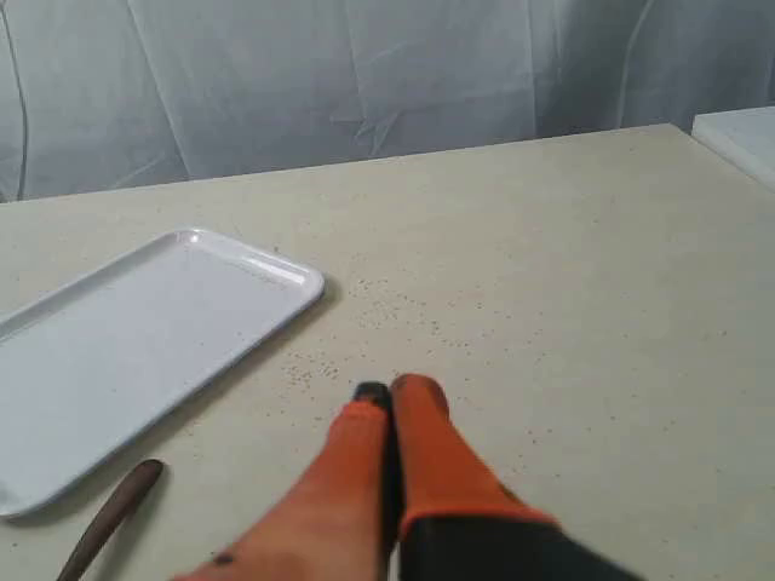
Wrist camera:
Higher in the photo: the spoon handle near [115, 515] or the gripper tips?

the gripper tips

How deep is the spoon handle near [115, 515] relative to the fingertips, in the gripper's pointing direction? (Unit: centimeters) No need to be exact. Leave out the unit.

14

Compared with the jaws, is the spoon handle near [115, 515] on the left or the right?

left

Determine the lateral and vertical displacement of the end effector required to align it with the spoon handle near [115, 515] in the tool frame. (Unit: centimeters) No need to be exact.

left 14, then down 15

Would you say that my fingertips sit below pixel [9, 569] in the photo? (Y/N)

N

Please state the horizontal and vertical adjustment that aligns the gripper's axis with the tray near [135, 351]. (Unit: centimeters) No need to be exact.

left 18, then down 13

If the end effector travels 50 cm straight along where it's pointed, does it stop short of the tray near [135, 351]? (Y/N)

N

